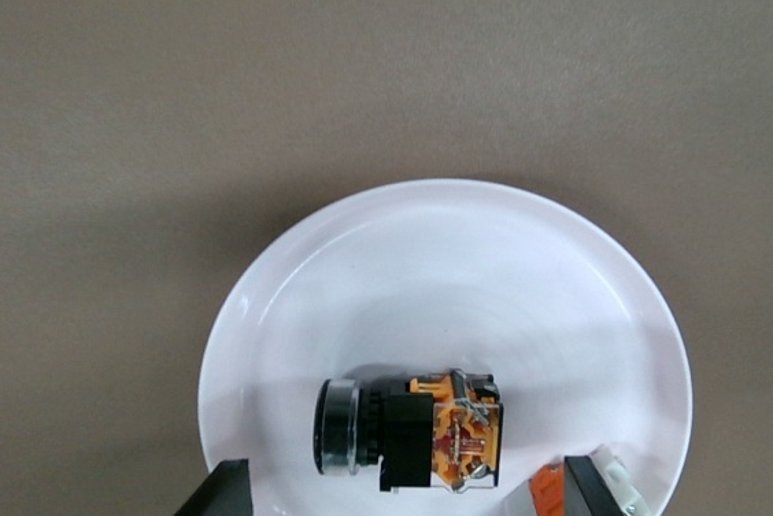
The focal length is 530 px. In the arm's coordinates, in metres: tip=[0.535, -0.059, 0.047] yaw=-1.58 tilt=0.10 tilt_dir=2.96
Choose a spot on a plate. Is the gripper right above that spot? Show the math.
Plate: at (421, 275)
Spot straight below the gripper: (411, 427)
Offset right in the picture ~ 0.004 m
Offset up in the picture ~ 0.050 m
Picture right, in the arm's axes = (cos(yaw), sin(yaw)) = (cos(-1.58), sin(-1.58)) = (-0.009, -1.000)
Picture up, in the arm's axes = (-sin(yaw), cos(yaw)) = (1.000, -0.009)
Move = offset right * picture right + offset up * picture up = 0.004 * (-0.009, -1.000) + 0.050 * (1.000, -0.009) = (0.050, -0.004) m
Goal = tip + move = (0.535, -0.059) + (0.050, -0.004) = (0.585, -0.063) m
Length of the move = sqrt(0.050**2 + (-0.004)**2) = 0.050 m
Lined up (within 0.02 m)? 0.050 >= 0.02, so no
